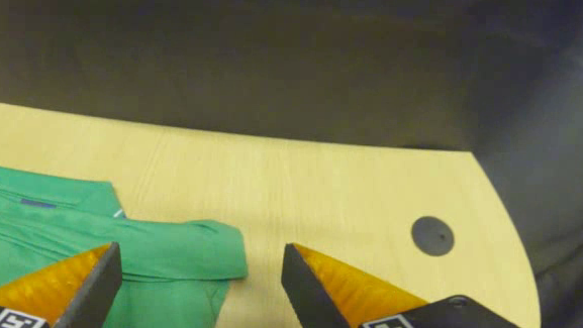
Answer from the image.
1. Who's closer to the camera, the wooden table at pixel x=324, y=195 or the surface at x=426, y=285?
surface at x=426, y=285
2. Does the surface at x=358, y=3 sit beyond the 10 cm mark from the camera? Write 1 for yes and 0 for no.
1
